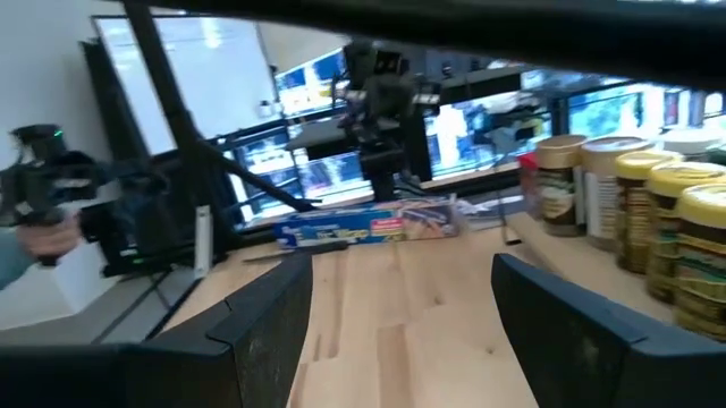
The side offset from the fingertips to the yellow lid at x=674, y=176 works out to 0.215 metres right.
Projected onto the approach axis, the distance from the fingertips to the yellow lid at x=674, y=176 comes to 0.165 metres.
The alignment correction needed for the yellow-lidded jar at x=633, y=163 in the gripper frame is 0.218 metres right and 0.021 metres down.
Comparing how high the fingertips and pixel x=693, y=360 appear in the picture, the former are higher.
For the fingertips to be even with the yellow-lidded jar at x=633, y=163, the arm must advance 0.214 metres.
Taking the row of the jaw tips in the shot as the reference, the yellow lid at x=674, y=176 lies above it.
